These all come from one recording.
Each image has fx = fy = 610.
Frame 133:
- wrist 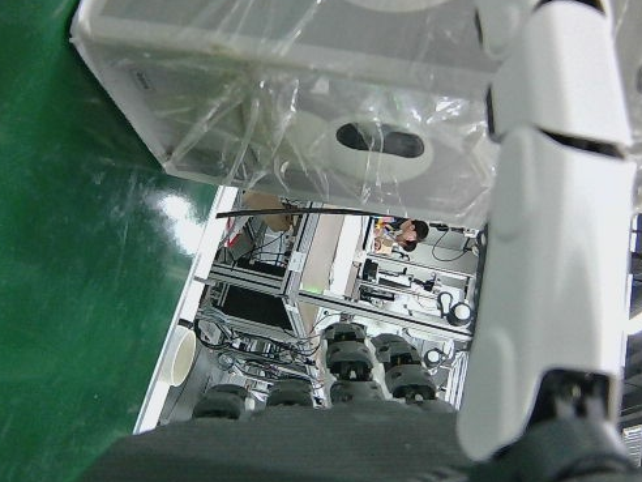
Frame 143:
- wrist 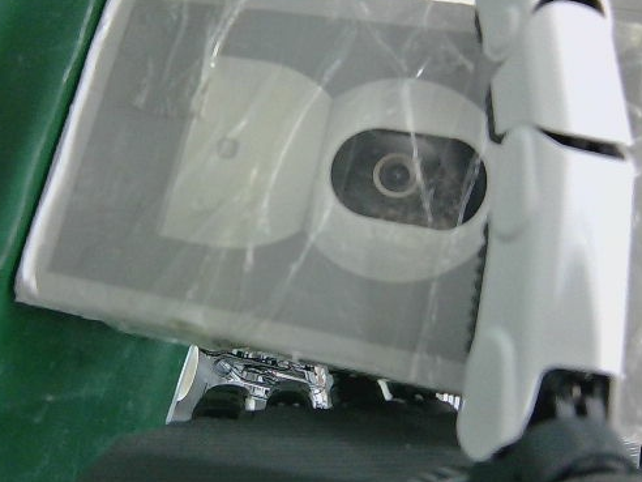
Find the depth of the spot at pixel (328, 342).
124 mm
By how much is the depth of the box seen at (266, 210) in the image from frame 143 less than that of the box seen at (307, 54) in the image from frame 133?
22 mm
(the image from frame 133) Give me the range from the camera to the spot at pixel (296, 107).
168 mm
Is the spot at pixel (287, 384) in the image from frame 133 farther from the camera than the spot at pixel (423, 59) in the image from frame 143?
yes
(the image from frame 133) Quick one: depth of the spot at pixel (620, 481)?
64 mm
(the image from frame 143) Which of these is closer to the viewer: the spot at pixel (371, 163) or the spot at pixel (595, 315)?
the spot at pixel (595, 315)
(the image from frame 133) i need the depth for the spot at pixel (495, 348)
75 mm
